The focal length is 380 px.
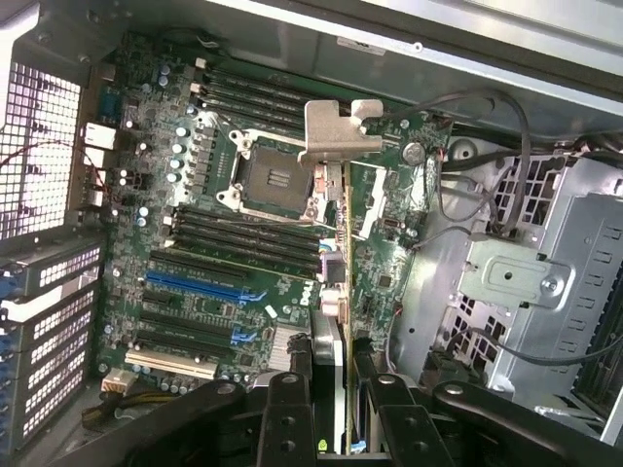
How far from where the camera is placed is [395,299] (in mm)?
377

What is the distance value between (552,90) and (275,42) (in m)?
0.172

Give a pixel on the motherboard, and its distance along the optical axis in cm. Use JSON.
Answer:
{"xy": [147, 196], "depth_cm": 34.7}

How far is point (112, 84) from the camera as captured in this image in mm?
324

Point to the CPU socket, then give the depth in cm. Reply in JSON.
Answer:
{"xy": [269, 179], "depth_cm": 34.7}

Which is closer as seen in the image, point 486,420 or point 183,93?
point 486,420

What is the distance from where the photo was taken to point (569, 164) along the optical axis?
0.283 metres

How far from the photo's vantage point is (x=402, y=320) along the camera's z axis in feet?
1.298

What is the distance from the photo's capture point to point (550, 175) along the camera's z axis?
298 mm

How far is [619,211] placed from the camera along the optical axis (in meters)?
0.287

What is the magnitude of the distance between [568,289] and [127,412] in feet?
1.278

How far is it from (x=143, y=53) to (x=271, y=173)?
14.9 cm

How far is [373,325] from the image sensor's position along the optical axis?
381 mm

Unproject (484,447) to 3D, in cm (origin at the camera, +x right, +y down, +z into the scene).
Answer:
(4.3, 5.2, 9.3)

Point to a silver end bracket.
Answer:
(336,130)

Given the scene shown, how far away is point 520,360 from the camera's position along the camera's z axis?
30.5cm

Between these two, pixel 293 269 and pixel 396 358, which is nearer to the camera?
pixel 293 269

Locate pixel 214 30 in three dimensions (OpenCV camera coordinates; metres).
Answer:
(-0.070, -0.153, 0.279)

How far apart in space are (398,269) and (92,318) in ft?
0.970

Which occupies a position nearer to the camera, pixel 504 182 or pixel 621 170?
pixel 621 170
